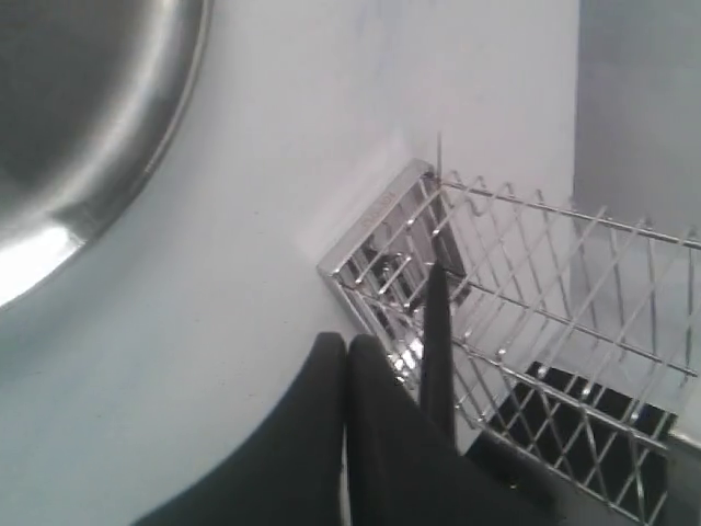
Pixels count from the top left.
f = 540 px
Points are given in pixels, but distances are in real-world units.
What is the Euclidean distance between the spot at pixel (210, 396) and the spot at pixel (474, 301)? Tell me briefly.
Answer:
Approximately 25 cm.
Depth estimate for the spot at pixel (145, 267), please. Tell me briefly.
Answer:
24 cm from the camera.
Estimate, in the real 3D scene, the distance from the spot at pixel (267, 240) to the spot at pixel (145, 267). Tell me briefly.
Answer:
7 cm or so.
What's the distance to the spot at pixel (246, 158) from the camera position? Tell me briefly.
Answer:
Close to 26 cm.
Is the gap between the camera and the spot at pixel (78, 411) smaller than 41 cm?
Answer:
Yep.
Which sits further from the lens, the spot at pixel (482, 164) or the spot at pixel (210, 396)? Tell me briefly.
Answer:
The more distant is the spot at pixel (482, 164).
